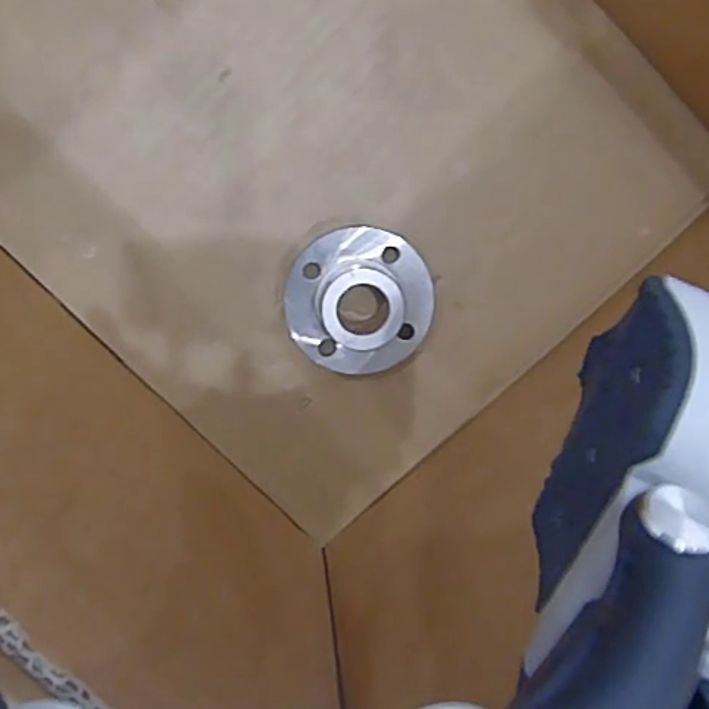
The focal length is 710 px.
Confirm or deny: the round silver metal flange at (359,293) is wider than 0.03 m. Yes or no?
Yes
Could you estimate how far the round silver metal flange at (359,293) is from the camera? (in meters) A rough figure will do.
0.27 m
